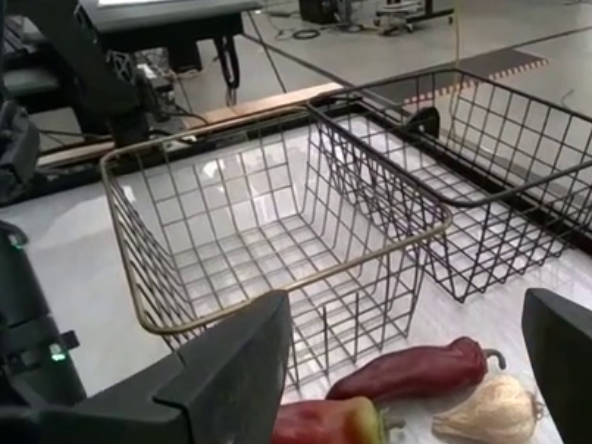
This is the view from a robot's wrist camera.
Input: Across and up/down, how far is the pale bulb located at <489, 410> from where the TCP is pointing?
Output: 77 mm right and 166 mm down.
Input: gap between jaw tips and the dark red long pepper located at <416, 371>?
Output: 258 mm in a straight line.
Input: What's the planar correction from the current tool axis to the red-green pepper located at <320, 432>?
Output: 35 mm left and 181 mm down to line up with the red-green pepper located at <320, 432>.
